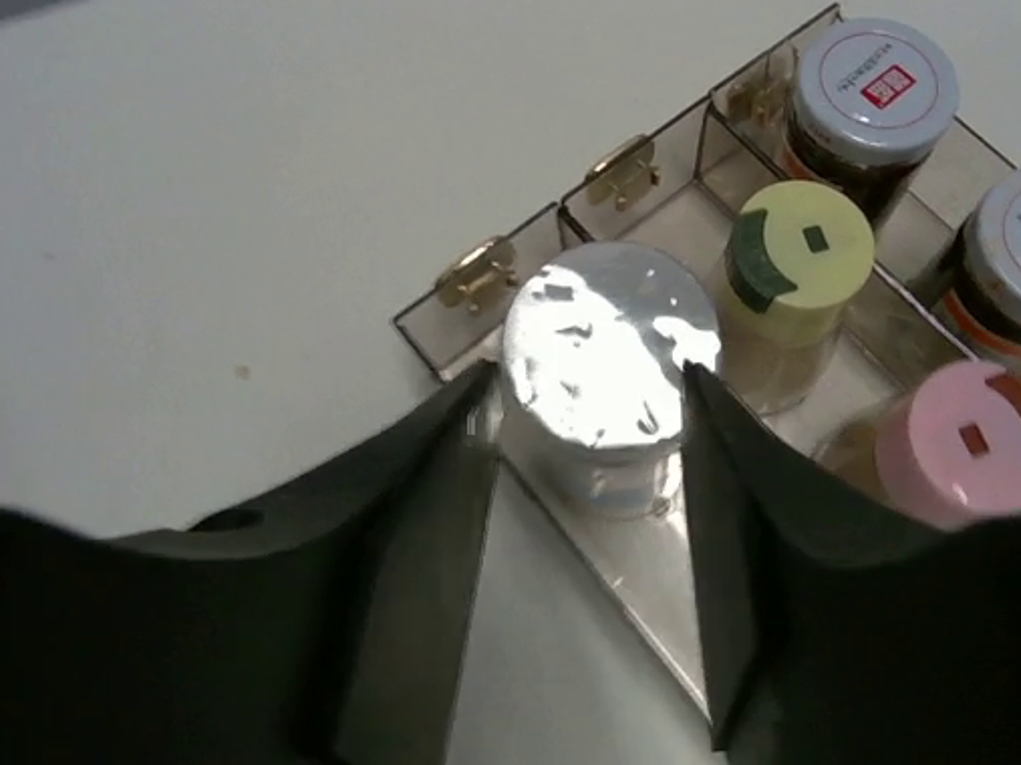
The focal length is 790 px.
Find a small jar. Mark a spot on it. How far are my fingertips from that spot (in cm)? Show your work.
Where the fingertips would meet: pixel (589, 381), depth ≈ 14.9 cm
Small jar: pixel (874, 95), depth ≈ 29.2 cm
Ahead = object depth - fingertip depth = 29.2 - 14.9 = 14.3 cm
Right of the fingertips ≈ 10.0 cm
Down from the fingertips ≈ -9.0 cm
Straight-line distance = √(ahead² + right² + down²) = √(14.3² + 10.0² + (-9.0)²) = 19.6 cm
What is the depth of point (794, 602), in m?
0.056
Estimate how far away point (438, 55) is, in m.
0.421
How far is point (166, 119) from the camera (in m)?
0.405
